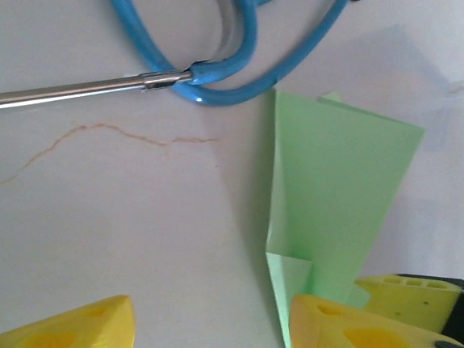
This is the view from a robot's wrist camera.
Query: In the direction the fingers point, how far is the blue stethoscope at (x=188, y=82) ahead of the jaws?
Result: About 8.2 cm
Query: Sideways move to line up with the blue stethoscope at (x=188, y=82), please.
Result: Left by 1.0 cm
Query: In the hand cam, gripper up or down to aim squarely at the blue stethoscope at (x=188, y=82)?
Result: Up
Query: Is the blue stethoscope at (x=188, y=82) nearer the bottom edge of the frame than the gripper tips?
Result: No
